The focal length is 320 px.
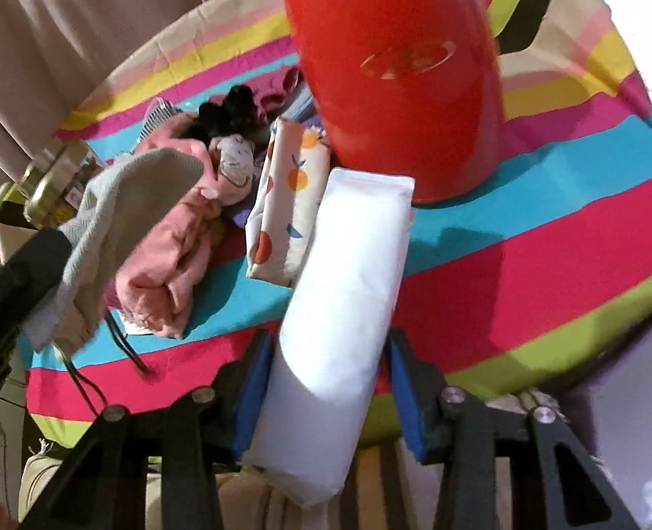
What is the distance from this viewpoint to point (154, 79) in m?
0.466

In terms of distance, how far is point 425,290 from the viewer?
0.609 ft

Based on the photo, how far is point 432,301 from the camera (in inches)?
7.10

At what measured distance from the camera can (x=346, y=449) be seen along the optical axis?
0.302ft

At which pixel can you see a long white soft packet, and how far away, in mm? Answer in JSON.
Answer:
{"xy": [341, 318], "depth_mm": 104}

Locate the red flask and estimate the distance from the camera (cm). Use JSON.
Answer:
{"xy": [397, 61], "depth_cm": 12.9}

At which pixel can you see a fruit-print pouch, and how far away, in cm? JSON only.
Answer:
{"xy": [285, 200], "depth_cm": 20.6}

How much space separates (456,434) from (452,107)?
0.514 ft

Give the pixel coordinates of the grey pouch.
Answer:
[121, 210]

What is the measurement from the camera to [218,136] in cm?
26.3

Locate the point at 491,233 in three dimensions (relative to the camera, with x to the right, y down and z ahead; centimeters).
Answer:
(10.6, -1.9, 18.4)

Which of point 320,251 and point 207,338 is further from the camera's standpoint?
point 207,338

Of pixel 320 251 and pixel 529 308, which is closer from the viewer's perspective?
pixel 320 251

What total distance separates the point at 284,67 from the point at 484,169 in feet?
0.708

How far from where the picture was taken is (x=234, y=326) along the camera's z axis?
0.224 m

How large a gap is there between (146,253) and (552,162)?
314 millimetres

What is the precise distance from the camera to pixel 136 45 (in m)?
0.411

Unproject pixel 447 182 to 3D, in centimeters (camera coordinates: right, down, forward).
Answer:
(7.9, -5.3, 19.0)

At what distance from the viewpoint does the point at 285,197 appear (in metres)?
0.206

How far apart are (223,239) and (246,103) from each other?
0.133 meters

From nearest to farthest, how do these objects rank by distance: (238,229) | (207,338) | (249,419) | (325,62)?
1. (249,419)
2. (325,62)
3. (207,338)
4. (238,229)
